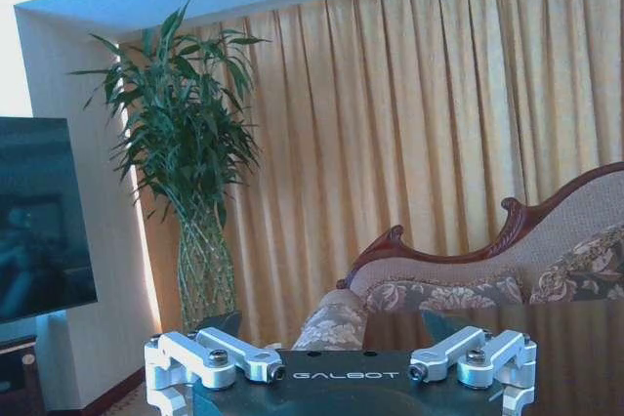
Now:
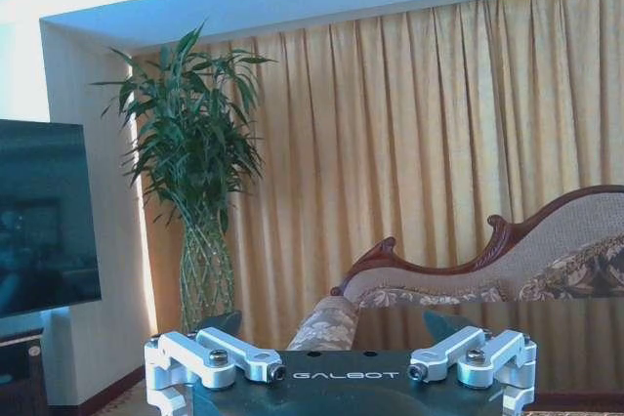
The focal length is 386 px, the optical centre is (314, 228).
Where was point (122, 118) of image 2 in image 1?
[110, 109]
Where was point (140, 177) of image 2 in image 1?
[130, 171]
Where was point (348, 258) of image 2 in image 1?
[354, 247]
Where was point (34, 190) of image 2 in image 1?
[19, 191]
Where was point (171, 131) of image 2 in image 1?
[160, 121]
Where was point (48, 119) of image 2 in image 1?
[31, 114]
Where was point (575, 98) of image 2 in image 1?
[594, 67]
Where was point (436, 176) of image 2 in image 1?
[445, 157]
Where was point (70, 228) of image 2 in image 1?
[60, 228]
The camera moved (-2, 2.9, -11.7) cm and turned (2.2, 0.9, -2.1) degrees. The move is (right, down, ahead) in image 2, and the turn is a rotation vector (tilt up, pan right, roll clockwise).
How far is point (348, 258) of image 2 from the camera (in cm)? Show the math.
Match in image 1: (354, 247)
Lens distortion: small
Corrected for the turn = (354, 247) rotated by (-2.2, -0.9, 2.1) degrees = (347, 263)
Shift in y = 263 - 258 = 5 px, too small to triangulate
Estimated depth ≈ 265.7 cm
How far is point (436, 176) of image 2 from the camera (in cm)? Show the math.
Match in image 1: (445, 157)
Lens distortion: small
Corrected for the turn = (445, 157) rotated by (-2.2, -0.9, 2.1) degrees = (440, 177)
Shift in x = 440 - 436 = 4 px, too small to triangulate
Estimated depth ≈ 251.8 cm
